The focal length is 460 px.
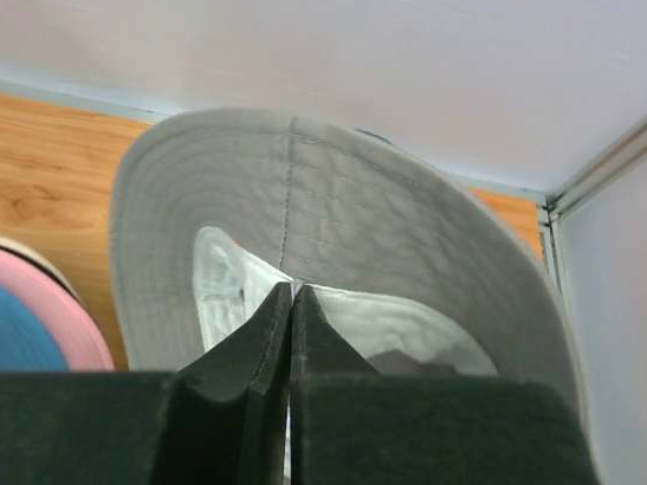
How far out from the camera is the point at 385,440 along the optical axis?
0.03m

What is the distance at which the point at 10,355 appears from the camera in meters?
0.30

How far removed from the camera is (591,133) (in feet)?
1.95

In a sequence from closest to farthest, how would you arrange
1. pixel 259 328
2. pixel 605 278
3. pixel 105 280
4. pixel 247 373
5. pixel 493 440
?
pixel 493 440, pixel 247 373, pixel 259 328, pixel 105 280, pixel 605 278

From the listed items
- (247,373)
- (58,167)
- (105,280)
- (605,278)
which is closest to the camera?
(247,373)

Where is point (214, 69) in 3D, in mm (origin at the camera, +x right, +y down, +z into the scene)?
(-135, -214, 561)

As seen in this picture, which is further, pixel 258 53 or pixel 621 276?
pixel 621 276

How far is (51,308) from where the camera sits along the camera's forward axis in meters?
0.35

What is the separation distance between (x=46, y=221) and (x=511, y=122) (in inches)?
23.07

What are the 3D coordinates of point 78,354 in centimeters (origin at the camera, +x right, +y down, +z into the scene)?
(-18.6, 8.5, 34.5)

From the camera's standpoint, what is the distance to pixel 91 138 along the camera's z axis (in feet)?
1.93

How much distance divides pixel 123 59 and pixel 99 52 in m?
0.03

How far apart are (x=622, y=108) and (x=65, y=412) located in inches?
26.33

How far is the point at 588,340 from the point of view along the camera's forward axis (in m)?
0.62

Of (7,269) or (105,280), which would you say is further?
(105,280)

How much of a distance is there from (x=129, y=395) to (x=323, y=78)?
22.31 inches

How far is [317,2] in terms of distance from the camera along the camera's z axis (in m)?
0.47

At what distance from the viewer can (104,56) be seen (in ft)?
1.83

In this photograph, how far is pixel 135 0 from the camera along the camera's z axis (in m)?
0.49

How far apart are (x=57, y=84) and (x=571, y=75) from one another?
0.65 meters

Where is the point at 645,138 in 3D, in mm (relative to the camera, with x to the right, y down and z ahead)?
(395, -127, 565)

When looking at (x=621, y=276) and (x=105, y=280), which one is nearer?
(x=105, y=280)

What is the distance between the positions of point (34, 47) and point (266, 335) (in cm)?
63.0
